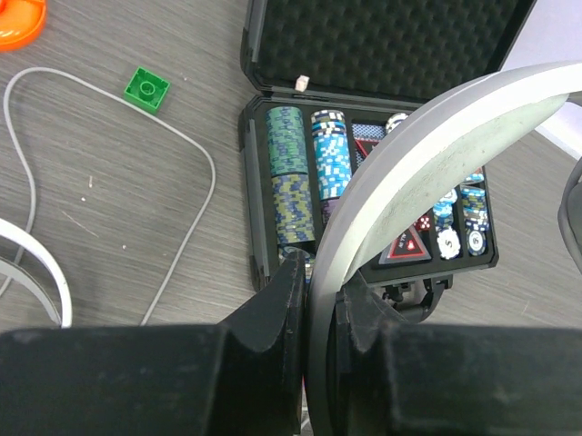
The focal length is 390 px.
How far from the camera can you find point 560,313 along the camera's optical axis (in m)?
0.622

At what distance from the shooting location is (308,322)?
0.350 feet

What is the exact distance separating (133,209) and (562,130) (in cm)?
73.2

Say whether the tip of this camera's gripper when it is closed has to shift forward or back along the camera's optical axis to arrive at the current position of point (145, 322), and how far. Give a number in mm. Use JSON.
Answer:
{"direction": "forward", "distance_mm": 239}

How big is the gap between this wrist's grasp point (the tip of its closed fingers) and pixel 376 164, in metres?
0.056

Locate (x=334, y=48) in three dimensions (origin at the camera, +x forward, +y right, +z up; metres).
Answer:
(0.420, 0.047, 0.182)

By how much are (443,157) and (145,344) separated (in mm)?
101

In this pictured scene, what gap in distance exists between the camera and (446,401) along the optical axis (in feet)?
0.097

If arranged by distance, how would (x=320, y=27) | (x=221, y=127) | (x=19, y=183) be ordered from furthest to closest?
1. (x=221, y=127)
2. (x=320, y=27)
3. (x=19, y=183)

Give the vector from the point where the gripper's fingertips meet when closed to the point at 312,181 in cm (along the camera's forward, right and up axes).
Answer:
(26.0, 1.3, 5.7)

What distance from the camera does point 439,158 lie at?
110 millimetres

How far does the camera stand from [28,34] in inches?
14.48

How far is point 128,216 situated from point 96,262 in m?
0.050

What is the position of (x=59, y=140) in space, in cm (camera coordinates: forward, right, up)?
(37.4, -20.9, 7.1)

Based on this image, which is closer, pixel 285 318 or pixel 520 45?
pixel 285 318

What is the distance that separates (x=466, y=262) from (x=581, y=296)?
0.348m

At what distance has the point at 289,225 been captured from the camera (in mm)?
381

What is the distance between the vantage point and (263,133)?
1.309 ft

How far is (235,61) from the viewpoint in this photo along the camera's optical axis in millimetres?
455

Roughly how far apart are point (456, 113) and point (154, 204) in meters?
0.348

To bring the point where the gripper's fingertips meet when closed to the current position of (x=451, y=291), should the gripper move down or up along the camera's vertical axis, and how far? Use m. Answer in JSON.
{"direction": "down", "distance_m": 0.084}

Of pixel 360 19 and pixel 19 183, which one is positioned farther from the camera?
pixel 360 19

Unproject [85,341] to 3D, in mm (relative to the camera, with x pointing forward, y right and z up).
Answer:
(35, -18, -11)

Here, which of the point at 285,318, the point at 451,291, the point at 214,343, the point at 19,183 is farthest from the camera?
the point at 451,291

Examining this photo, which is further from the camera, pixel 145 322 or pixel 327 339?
pixel 145 322

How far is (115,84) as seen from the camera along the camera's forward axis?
40.0 cm

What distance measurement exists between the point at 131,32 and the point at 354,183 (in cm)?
39.5
